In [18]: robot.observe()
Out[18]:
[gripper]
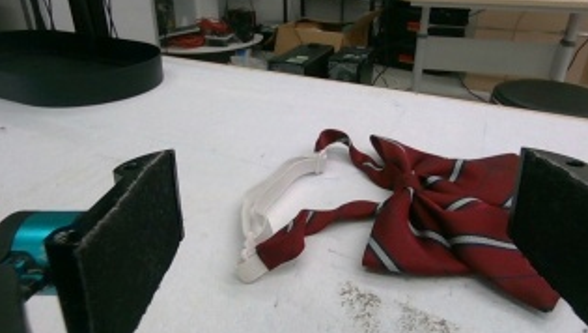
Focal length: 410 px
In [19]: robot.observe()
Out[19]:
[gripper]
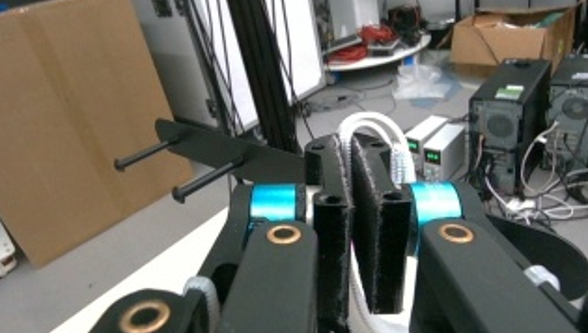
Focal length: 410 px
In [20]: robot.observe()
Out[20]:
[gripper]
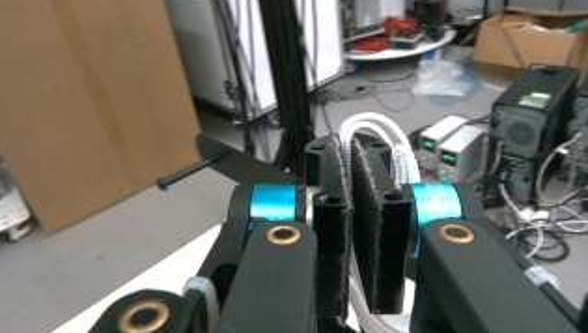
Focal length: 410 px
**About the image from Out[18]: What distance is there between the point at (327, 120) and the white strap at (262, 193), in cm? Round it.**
13cm

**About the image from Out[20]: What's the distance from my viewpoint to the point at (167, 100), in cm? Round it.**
176cm

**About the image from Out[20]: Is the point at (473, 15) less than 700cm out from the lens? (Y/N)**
Y

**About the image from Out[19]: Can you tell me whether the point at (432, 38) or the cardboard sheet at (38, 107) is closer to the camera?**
the cardboard sheet at (38, 107)

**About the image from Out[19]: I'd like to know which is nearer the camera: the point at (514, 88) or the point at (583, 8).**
the point at (514, 88)

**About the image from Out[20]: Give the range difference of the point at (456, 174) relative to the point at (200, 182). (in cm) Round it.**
-32cm

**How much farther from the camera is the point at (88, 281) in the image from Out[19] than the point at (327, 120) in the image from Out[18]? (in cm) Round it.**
114cm

